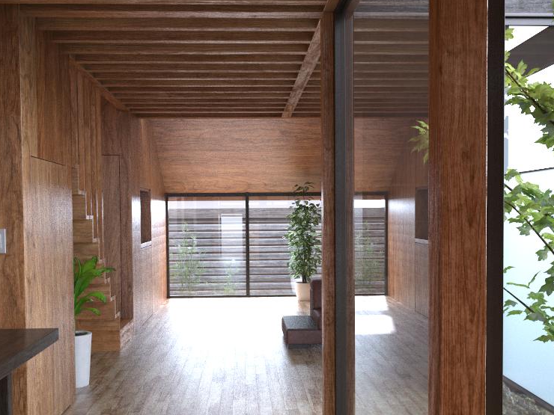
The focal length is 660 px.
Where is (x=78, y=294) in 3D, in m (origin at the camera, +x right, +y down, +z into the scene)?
(-1.45, 0.64, 4.81)

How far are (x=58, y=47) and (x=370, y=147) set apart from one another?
2408 mm

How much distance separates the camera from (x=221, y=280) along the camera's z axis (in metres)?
9.83

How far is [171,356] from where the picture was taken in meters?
5.73

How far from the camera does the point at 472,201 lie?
1.44 meters

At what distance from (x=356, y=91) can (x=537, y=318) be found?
48.5 inches

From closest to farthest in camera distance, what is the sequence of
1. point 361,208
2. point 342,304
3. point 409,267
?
point 409,267 → point 361,208 → point 342,304

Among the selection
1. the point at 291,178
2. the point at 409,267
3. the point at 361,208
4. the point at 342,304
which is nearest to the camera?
the point at 409,267

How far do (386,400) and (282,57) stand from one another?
2905 millimetres

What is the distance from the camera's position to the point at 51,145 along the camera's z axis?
396 centimetres

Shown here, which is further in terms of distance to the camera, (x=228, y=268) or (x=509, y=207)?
(x=228, y=268)

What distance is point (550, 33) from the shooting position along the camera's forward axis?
3621 mm

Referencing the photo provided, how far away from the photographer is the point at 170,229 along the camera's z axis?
9.80 meters

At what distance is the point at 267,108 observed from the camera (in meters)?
6.89

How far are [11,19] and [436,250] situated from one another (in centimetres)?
281

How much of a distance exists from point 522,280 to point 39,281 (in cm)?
265

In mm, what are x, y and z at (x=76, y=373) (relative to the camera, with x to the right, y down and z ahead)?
(-1430, 1187, 4675)

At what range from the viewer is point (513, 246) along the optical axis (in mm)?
3600

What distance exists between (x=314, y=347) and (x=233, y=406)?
1.97 metres

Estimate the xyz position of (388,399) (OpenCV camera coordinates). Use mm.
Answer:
(397, 686, 2340)

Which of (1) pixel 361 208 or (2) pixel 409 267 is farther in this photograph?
(1) pixel 361 208

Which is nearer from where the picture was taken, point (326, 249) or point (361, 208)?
point (361, 208)

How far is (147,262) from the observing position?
25.7 feet
